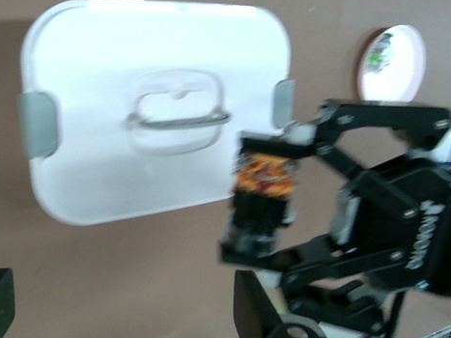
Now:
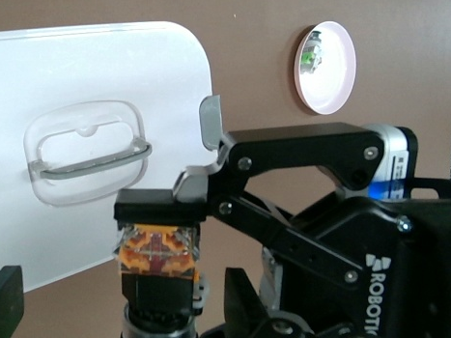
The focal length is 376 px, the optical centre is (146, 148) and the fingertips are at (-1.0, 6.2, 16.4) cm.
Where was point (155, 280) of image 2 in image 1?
[257, 198]
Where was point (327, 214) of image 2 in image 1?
[397, 168]
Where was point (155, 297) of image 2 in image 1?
[255, 211]
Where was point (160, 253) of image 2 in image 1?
[267, 178]
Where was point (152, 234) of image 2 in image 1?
[264, 163]
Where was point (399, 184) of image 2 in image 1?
out of view
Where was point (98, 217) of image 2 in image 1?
[175, 169]
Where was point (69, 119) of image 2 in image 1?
[165, 82]
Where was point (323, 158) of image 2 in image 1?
[404, 123]
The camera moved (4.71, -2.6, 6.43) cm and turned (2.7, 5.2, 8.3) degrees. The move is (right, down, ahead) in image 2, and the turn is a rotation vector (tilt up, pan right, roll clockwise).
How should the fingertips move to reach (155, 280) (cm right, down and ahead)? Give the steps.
In image 1: (257, 198)
Lens distortion: small
With the camera's turn undone = (257, 198) rotated by (-2.7, -5.2, -8.3) degrees = (229, 201)
Shift in y = 201 - 280 = -79 px
Pixels from centre = 201 - 148 = 53 px
Depth = (focal length · move down - pixels from centre · move ahead) / shift = (376 · (-2.6) - 53 · 6.43) / (-79) = (-977.6 - 340.79) / (-79) = -1318.39 / (-79) = 16.7 cm
Right of the camera = (x - centre x) · depth / focal length = (155 - 146) · 16.7 / 376 = 0.4 cm
Down from the camera = (y - centre y) · depth / focal length = (280 - 148) · 16.7 / 376 = 5.9 cm
From the fingertips = (right, down, depth) - fingertips = (0.4, 5.9, 16.7) - (-1.0, 6.2, 16.4) = (1.4, -0.3, 0.3) cm
Between the fingers? yes
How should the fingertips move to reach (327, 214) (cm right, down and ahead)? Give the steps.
In image 1: (397, 168)
Lens distortion: small
With the camera's turn undone = (397, 168) rotated by (-2.7, -5.2, -8.3) degrees = (352, 152)
Shift in y = 152 - 214 = -62 px
Pixels from centre = 152 - 148 = 4 px
Depth = (focal length · move down - pixels from centre · move ahead) / shift = (376 · (-2.6) - 4 · 6.43) / (-62) = (-977.6 - 25.72) / (-62) = -1003.32 / (-62) = 16.2 cm
Right of the camera = (x - centre x) · depth / focal length = (327 - 146) · 16.2 / 376 = 7.8 cm
Down from the camera = (y - centre y) · depth / focal length = (214 - 148) · 16.2 / 376 = 2.8 cm
From the fingertips = (right, down, depth) - fingertips = (7.8, 2.8, 16.2) - (-1.0, 6.2, 16.4) = (8.8, -3.4, -0.2) cm
Between the fingers? no
